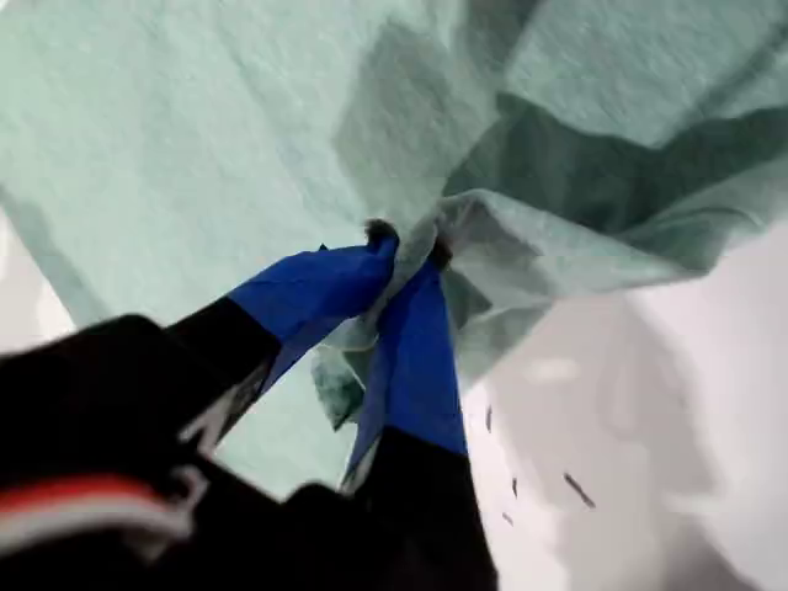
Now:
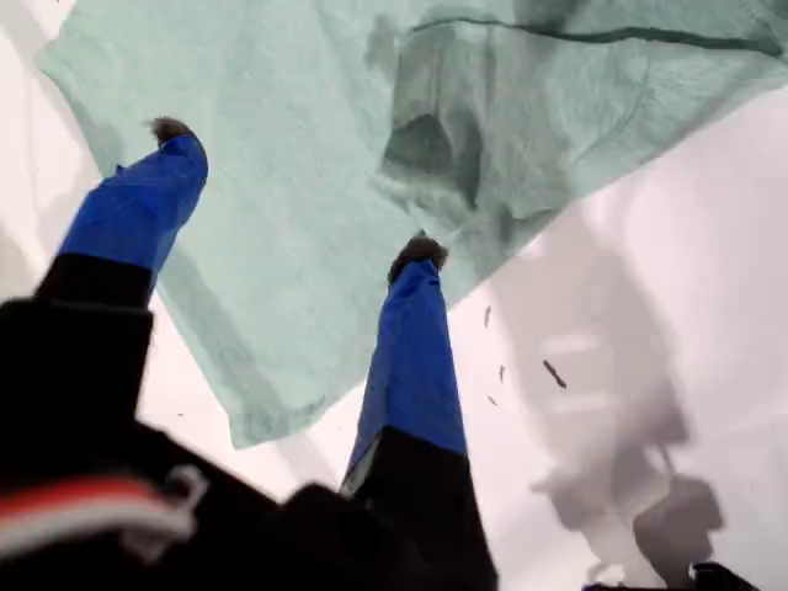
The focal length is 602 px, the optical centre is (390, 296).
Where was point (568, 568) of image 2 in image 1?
out of view
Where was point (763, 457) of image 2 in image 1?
out of view
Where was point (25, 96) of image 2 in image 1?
out of view
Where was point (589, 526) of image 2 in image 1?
out of view
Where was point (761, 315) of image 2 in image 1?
out of view
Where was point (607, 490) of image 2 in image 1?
out of view
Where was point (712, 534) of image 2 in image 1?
out of view
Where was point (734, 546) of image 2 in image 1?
out of view
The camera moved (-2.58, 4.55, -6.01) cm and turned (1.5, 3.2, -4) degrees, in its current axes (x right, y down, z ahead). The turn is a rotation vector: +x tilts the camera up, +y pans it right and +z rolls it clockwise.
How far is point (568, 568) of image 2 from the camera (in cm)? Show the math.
Same point in image 1: out of view, so can't triangulate
Depth by eye ≈ 33.0 cm
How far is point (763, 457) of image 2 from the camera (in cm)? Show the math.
Same point in image 1: out of view, so can't triangulate
Depth by eye ≈ 26.3 cm
